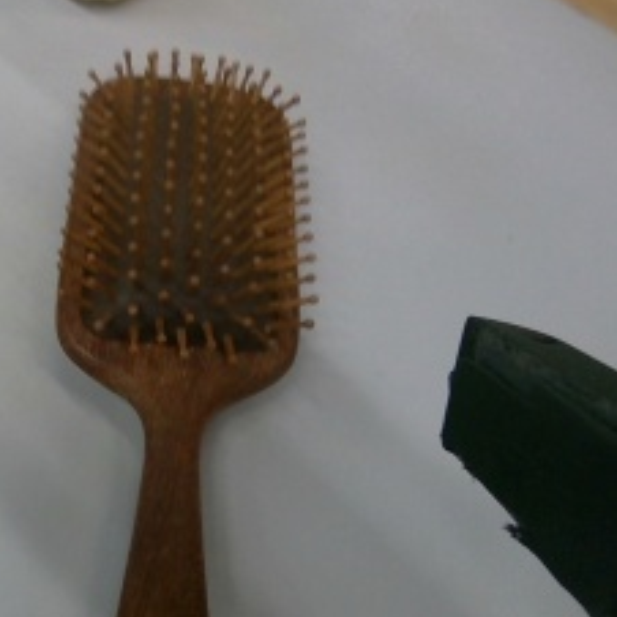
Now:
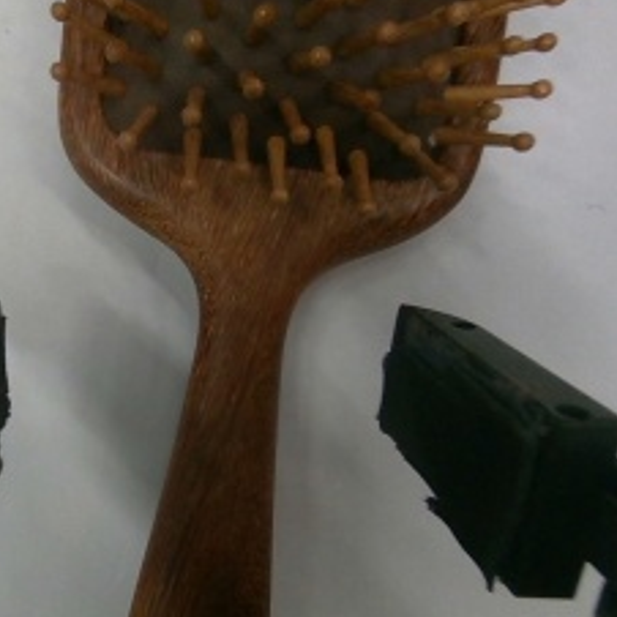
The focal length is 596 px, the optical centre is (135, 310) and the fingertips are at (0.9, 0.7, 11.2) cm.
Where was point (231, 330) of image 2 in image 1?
[165, 442]
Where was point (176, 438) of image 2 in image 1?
[133, 520]
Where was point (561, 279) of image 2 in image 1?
[370, 417]
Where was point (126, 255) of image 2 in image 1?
[96, 413]
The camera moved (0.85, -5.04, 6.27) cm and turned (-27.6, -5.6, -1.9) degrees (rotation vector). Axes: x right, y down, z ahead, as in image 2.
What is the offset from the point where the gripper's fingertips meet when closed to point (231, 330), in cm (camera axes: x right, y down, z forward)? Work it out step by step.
Match in image 1: (165, 442)
Lens distortion: small
With the camera's turn undone = (165, 442) rotated by (27.6, 5.6, 1.9) degrees = (226, 151)
Disparity in y = 151 - 330 = -179 px
Pixels from centre = 151 - 310 = -159 px
Depth = (focal length × move down - pixels from centre × move ahead) / disparity = (596 × (-5.04) - (-159) × 6.27) / (-179) = (-3003.84 - (-996.93)) / (-179) = -2006.91 / (-179) = 11.2 cm
Right of the camera = (x - centre x) × depth / focal length = (231 - 135) × 11.2 / 596 = 1.8 cm
Down from the camera = (y - centre y) × depth / focal length = (330 - 310) × 11.2 / 596 = 0.4 cm
Offset = (right, down, depth) - fingertips = (1.8, 0.4, 11.2) - (0.9, 0.7, 11.2) = (0.9, -0.3, 0.0) cm
Would closing now pinch that exact spot? yes
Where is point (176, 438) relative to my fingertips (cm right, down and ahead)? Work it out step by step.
Match in image 1: (133, 520)
Lens distortion: small
With the camera's turn undone = (133, 520) rotated by (27.6, 5.6, 1.9) degrees = (189, 225)
Disparity in y = 225 - 438 = -213 px
Pixels from centre = 225 - 310 = -85 px
Depth = (focal length × move down - pixels from centre × move ahead) / disparity = (596 × (-5.04) - (-85) × 6.27) / (-213) = (-3003.84 - (-532.95)) / (-213) = -2470.89 / (-213) = 11.6 cm
Right of the camera = (x - centre x) × depth / focal length = (176 - 135) × 11.6 / 596 = 0.8 cm
Down from the camera = (y - centre y) × depth / focal length = (438 - 310) × 11.6 / 596 = 2.5 cm
Offset = (right, down, depth) - fingertips = (0.8, 2.5, 11.6) - (0.9, 0.7, 11.2) = (-0.1, 1.8, 0.4) cm
Would closing now pinch that exact spot? no
